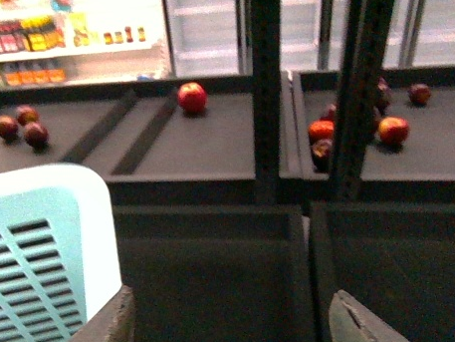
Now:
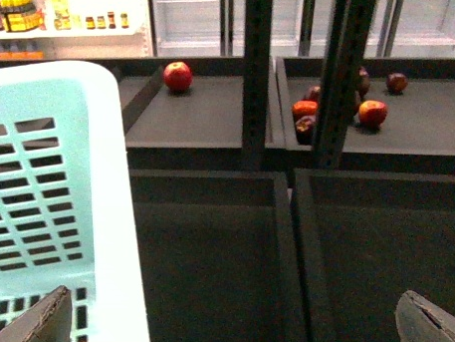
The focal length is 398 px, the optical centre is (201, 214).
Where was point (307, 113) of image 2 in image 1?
[324, 135]
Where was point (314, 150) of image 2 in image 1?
[331, 179]
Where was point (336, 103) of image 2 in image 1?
[351, 134]
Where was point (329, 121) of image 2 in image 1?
[344, 152]
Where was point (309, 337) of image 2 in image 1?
out of view
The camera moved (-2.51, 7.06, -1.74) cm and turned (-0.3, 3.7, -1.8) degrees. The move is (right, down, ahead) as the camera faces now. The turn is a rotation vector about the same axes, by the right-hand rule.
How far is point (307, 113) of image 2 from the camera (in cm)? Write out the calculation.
In image 1: (324, 135)
Lens distortion: small
Corrected for the turn = (324, 135) rotated by (0.3, -3.7, 1.8) degrees = (299, 138)
Shift in y = 138 - 113 = 25 px
Pixels from centre = 138 - 214 = -76 px
Depth = (focal length * move down - pixels from centre * move ahead) / shift = (398 * 7.06 - (-76) * (-1.74)) / 25 = (2809.88 - 132.24) / 25 = 2677.64 / 25 = 107.1 cm
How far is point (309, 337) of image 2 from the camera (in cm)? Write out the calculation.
In image 1: out of view, so can't triangulate
Depth ~ 51.9 cm
